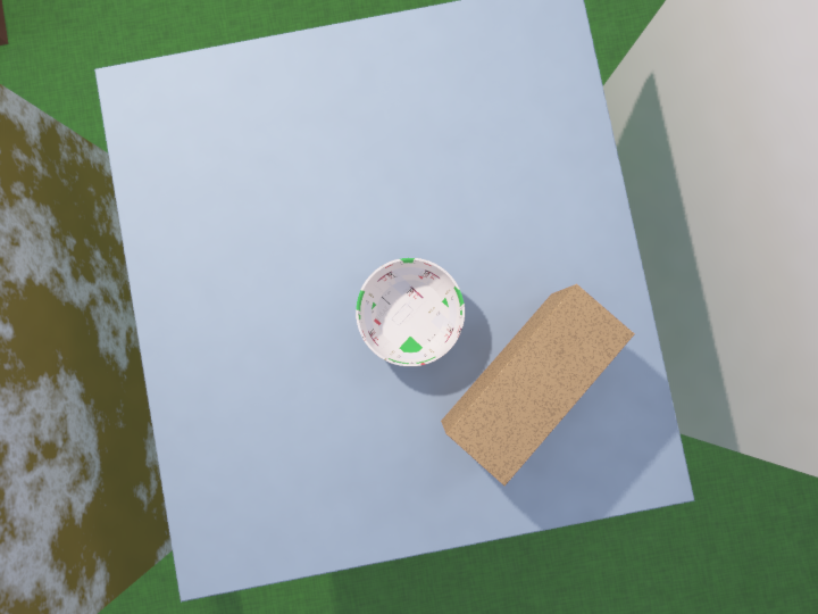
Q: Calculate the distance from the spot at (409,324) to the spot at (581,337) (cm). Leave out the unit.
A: 23.1
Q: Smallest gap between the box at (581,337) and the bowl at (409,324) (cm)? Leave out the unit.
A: 5.7
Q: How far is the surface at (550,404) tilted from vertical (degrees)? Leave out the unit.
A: 90
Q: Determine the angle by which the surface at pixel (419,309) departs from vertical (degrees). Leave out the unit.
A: 90
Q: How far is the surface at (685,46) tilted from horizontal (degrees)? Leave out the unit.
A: 90
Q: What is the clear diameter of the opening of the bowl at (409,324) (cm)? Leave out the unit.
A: 13.3
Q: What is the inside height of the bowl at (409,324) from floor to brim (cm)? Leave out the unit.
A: 4.8
